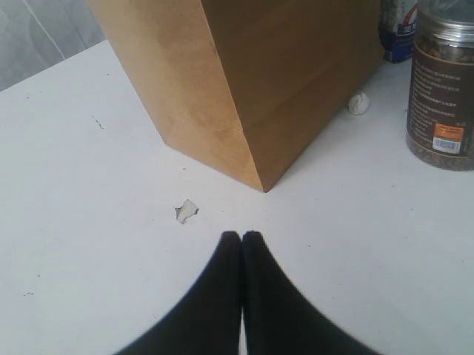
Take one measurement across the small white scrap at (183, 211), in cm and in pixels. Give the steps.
Physical size ≈ 2.1 cm
Endpoints: (175, 218), (194, 204)
Size in the image = √((194 - 175)² + (218 - 204)²) = 24 px
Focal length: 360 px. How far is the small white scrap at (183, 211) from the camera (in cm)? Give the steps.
Distance from the camera = focal length × physical size / size in the image = 360 × 2.1 / 24 = 31.5 cm
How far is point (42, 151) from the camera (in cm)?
45.4
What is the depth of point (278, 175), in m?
0.313
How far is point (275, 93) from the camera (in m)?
0.271
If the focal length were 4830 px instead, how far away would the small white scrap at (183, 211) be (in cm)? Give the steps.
Distance from the camera = focal length × physical size / size in the image = 4830 × 2.1 / 24 = 422.6 cm
